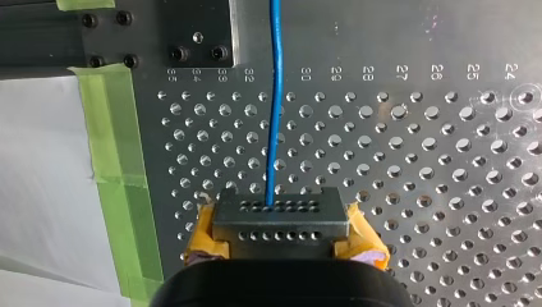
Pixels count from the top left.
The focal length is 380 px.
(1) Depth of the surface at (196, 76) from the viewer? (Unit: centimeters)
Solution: 27.7 cm
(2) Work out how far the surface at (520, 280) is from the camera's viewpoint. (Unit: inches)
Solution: 10.3 in
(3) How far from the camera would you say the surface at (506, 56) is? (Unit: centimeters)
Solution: 22.0 cm
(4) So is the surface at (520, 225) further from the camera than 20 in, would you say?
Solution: no
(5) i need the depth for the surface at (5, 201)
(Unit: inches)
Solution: 15.0 in
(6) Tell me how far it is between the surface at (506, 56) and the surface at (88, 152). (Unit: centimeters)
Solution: 31.3 cm
